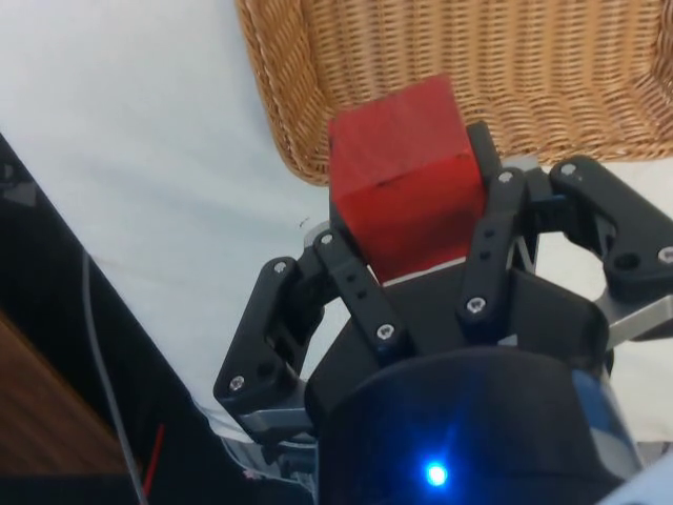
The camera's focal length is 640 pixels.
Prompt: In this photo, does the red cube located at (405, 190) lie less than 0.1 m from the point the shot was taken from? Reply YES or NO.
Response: NO

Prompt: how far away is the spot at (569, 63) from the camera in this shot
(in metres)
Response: roughly 0.457 m

